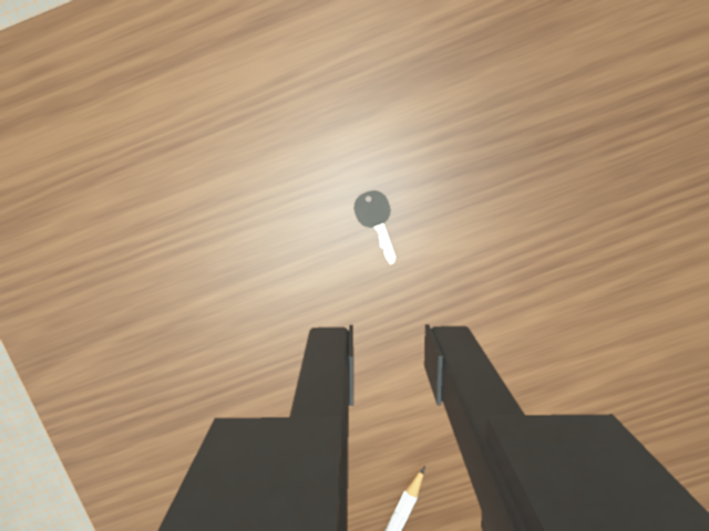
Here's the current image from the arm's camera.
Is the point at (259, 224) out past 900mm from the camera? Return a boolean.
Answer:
False
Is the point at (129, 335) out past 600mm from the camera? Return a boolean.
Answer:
False
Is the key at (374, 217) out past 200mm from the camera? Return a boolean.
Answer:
True
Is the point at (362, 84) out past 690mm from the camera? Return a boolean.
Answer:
False
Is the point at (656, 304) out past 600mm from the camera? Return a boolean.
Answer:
False
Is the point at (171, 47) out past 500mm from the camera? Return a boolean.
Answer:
False
